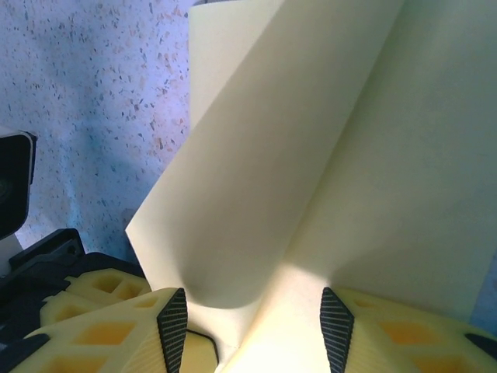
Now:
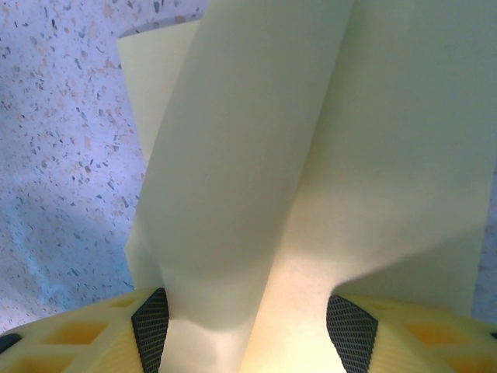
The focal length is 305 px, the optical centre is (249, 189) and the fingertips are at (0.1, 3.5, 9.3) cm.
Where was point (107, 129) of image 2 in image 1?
[161, 72]
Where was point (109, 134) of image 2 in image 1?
[162, 77]
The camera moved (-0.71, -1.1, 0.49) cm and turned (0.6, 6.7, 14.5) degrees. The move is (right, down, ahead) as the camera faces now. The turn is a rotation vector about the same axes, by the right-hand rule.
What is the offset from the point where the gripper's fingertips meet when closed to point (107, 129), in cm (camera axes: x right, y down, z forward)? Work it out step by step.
In image 1: (161, 72)
Lens distortion: small
With the camera's turn undone = (161, 72) rotated by (-0.6, -6.7, -14.5) degrees = (94, 102)
Disparity in y = 102 − 129 = -27 px
Pixels from centre = 102 − 189 = -87 px
Depth = (focal length × move down − pixels from centre × move ahead) / disparity = (305 × (-1.1) − (-87) × 0.49) / (-27) = (-335.5 − (-42.63)) / (-27) = -292.87 / (-27) = 10.8 cm
Right of the camera = (x − centre x) × depth / focal length = (107 − 249) × 10.8 / 305 = -5.0 cm
Down from the camera = (y − centre y) × depth / focal length = (129 − 189) × 10.8 / 305 = -2.1 cm
Offset = (right, down, depth) − fingertips = (-5.0, -2.1, 10.8) − (0.1, 3.5, 9.3) = (-5.1, -5.6, 1.5) cm
Between the fingers? no
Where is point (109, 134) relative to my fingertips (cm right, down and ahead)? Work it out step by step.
In image 1: (162, 77)
Lens distortion: small
With the camera's turn undone = (162, 77) rotated by (-0.6, -6.7, -14.5) degrees = (96, 106)
Disparity in y = 106 − 134 = -28 px
Pixels from centre = 106 − 189 = -83 px
Depth = (focal length × move down − pixels from centre × move ahead) / disparity = (305 × (-1.1) − (-83) × 0.49) / (-28) = (-335.5 − (-40.67)) / (-28) = -294.83 / (-28) = 10.5 cm
Right of the camera = (x − centre x) × depth / focal length = (109 − 249) × 10.5 / 305 = -4.8 cm
Down from the camera = (y − centre y) × depth / focal length = (134 − 189) × 10.5 / 305 = -1.9 cm
Offset = (right, down, depth) − fingertips = (-4.8, -1.9, 10.5) − (0.1, 3.5, 9.3) = (-4.9, -5.4, 1.2) cm
Between the fingers? no
